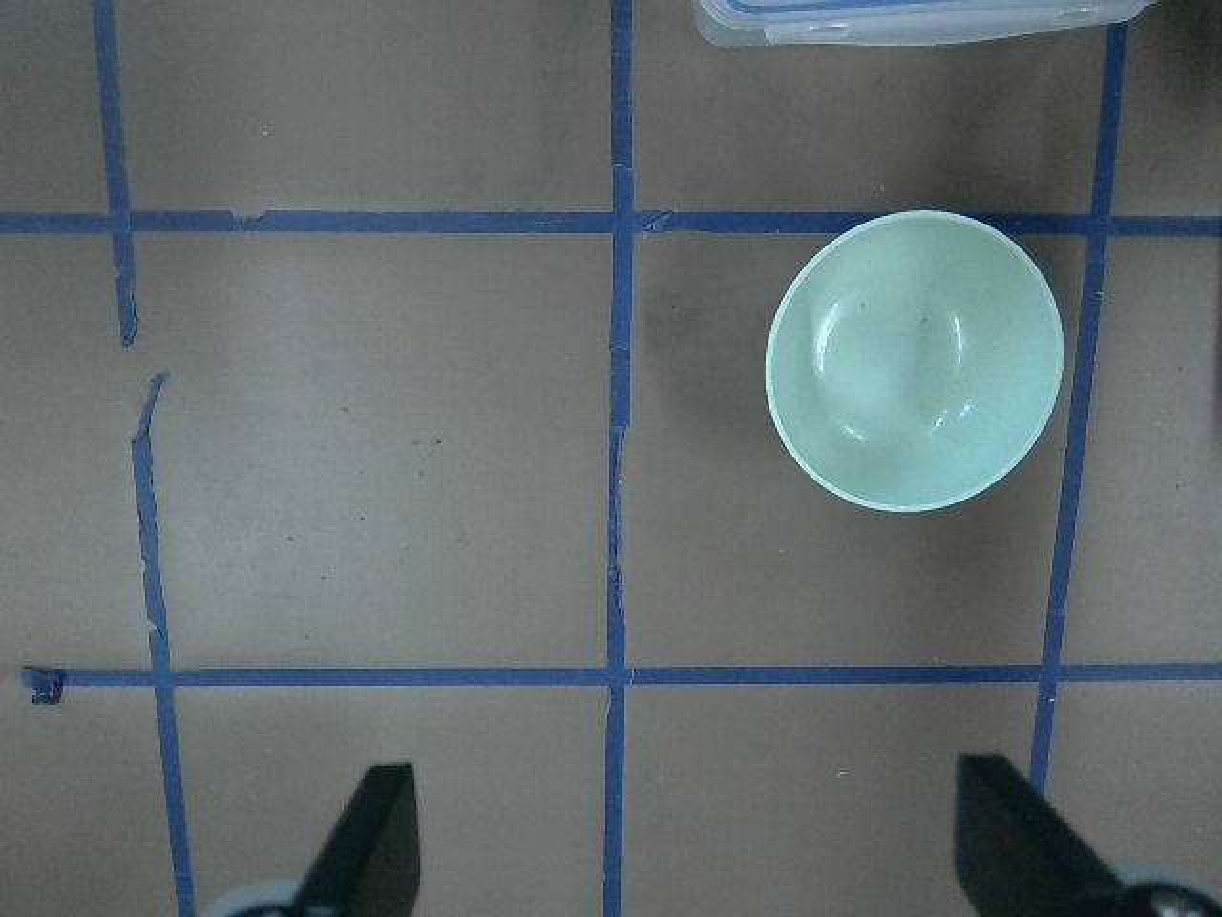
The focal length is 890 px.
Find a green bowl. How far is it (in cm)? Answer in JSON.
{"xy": [913, 362], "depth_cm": 45.4}
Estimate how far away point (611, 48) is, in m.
0.43
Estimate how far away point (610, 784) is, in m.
0.50
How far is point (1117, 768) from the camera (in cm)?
50.2
